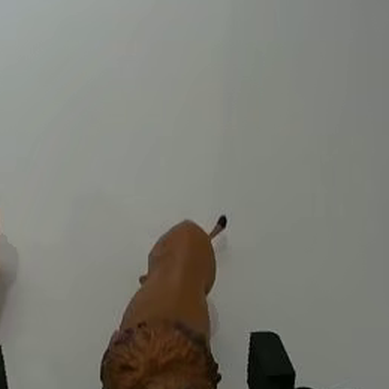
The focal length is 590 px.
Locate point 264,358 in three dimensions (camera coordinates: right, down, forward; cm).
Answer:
(1.9, 4.5, 16.6)

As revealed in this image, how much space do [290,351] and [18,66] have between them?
0.20 metres

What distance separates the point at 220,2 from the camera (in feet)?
1.25

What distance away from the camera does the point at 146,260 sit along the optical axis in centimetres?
24.6

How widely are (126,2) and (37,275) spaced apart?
0.674ft

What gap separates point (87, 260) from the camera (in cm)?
24.1

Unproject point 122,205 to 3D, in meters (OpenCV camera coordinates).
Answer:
(-0.033, 0.005, 0.264)

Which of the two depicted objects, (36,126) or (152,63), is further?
(152,63)

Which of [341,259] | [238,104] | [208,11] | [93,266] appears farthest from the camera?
[208,11]

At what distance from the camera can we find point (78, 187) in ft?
0.87

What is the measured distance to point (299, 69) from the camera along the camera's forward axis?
35.1 centimetres

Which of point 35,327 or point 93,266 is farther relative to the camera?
point 93,266

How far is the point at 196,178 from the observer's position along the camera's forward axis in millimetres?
283

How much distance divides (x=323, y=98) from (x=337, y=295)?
0.13 meters

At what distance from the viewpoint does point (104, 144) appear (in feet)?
0.94

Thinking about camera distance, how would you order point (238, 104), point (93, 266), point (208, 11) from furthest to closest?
point (208, 11)
point (238, 104)
point (93, 266)

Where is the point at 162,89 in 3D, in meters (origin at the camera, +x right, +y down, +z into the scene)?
(-0.018, -0.057, 0.320)

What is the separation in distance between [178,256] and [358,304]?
0.10 m

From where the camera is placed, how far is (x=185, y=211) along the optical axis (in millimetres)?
268

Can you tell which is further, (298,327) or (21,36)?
(21,36)

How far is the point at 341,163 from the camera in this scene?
30.6cm

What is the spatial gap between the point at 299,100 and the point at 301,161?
46 mm

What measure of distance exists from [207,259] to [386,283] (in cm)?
9.9
